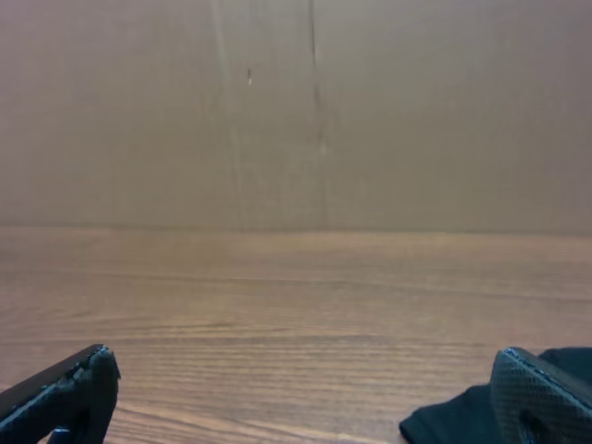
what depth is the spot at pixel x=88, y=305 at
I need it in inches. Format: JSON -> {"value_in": 20}
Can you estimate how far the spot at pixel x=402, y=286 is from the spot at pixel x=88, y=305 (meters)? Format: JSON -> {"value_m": 0.40}
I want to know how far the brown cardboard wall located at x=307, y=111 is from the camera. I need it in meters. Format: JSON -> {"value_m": 0.59}
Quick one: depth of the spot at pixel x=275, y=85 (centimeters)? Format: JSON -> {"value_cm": 59}
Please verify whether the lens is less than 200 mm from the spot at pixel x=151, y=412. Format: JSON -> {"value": false}
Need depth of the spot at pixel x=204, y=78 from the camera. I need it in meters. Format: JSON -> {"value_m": 0.61}
